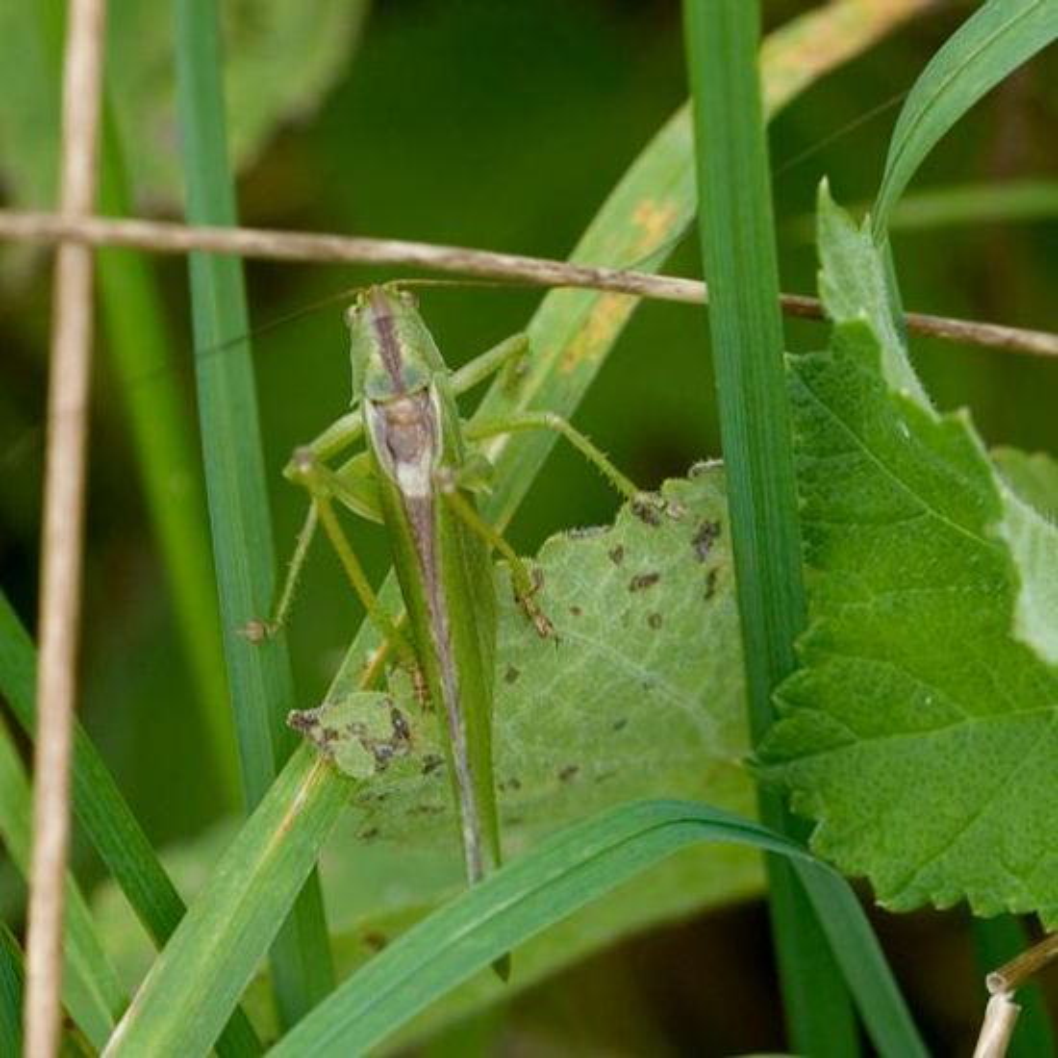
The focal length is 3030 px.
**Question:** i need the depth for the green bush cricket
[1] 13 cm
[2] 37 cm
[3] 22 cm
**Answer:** [3] 22 cm

